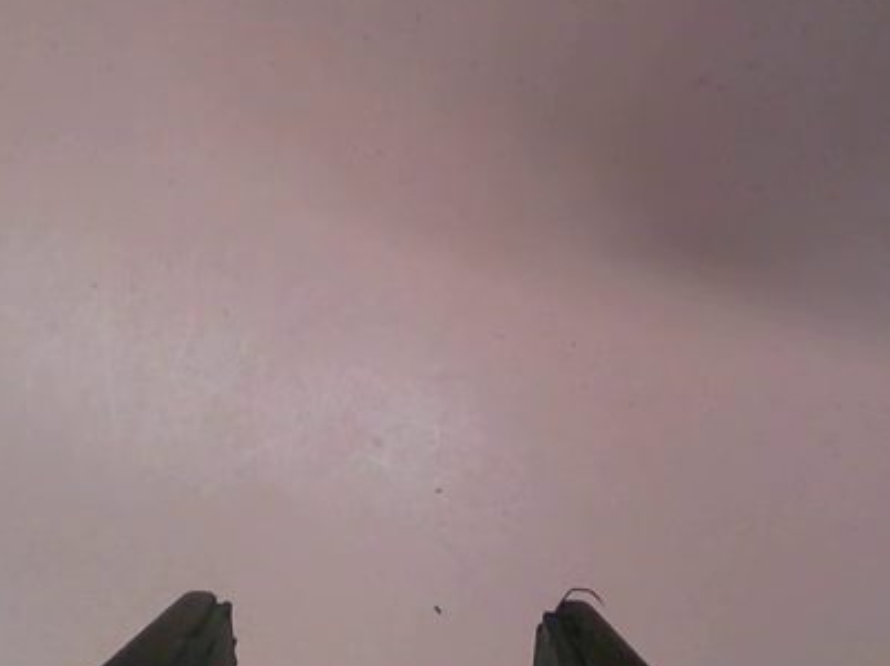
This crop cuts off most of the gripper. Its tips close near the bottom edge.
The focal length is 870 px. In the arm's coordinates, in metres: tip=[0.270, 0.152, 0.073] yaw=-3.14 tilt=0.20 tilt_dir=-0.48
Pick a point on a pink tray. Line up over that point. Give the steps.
Pink tray: pixel (388, 229)
Where the gripper would land: (454, 416)
Error right in the picture ≈ -0.012 m
Error up in the picture ≈ 0.033 m
Picture right, in the arm's axes = (cos(yaw), sin(yaw)) = (cos(-3.14), sin(-3.14)) = (-1.000, -0.002)
Picture up, in the arm's axes = (-sin(yaw), cos(yaw)) = (0.002, -1.000)
Move = error right × picture right + error up × picture up = -0.012 × (-1.000, -0.002) + 0.033 × (0.002, -1.000) = (0.012, -0.033) m
Target = tip + move = (0.270, 0.152) + (0.012, -0.033) = (0.282, 0.119) m
Length of the move = √(0.012² + (-0.033)²) = 0.035 m
Already lined up (within 0.02 m)? 0.035 ≥ 0.02, so no
